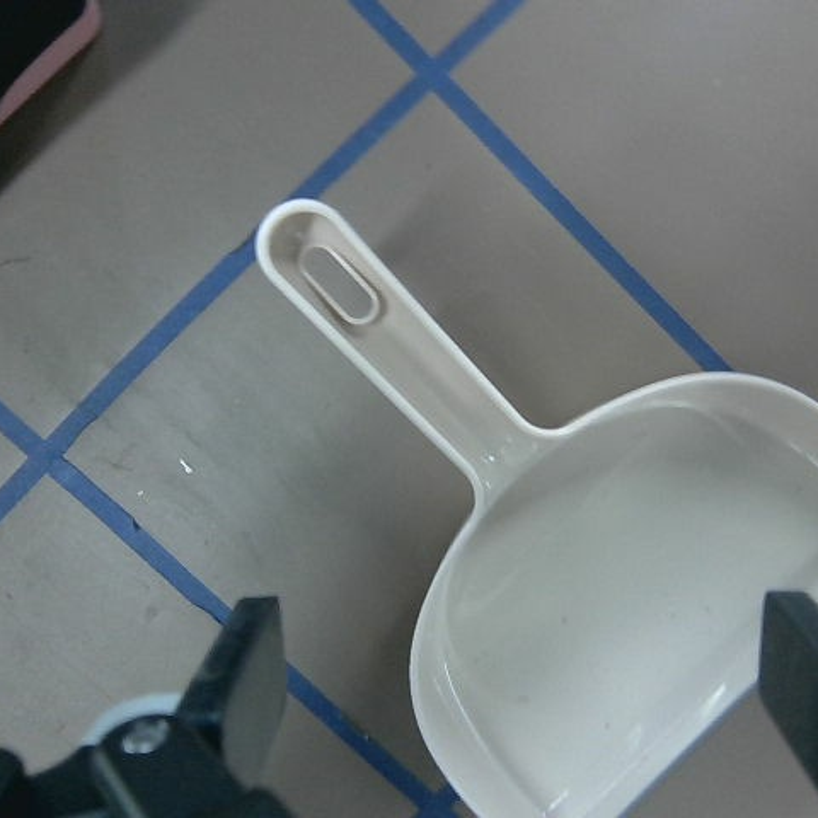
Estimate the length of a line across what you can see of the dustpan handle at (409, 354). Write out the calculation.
Physical size ≈ 15.5 cm
Endpoints: (270, 213), (519, 465)
Apparent size = √((519 − 270)² + (465 − 213)²) = 354 px
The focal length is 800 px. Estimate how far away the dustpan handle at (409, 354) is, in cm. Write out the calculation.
Distance = focal length × physical size / apparent size = 800 × 15.5 / 354 = 35.0 cm
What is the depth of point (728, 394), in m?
0.354
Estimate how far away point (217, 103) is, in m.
0.348
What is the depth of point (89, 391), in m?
0.351
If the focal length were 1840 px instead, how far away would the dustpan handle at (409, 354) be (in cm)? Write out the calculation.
Distance = focal length × physical size / apparent size = 1840 × 15.5 / 354 = 80.6 cm
